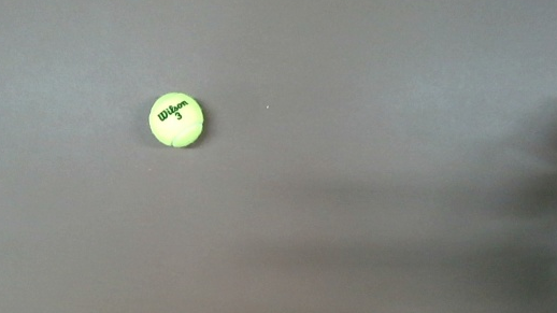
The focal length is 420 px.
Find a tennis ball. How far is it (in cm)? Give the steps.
Position in the image: (176, 117)
Endpoints: (176, 93), (176, 146)
Span in the image = 146 − 93 = 53 px
Actual span ≈ 6.6 cm
Depth = focal length × actual span / span in the image = 420 × 6.6 / 53 = 52.3 cm
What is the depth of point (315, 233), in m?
0.605
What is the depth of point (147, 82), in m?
0.564
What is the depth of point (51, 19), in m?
0.549
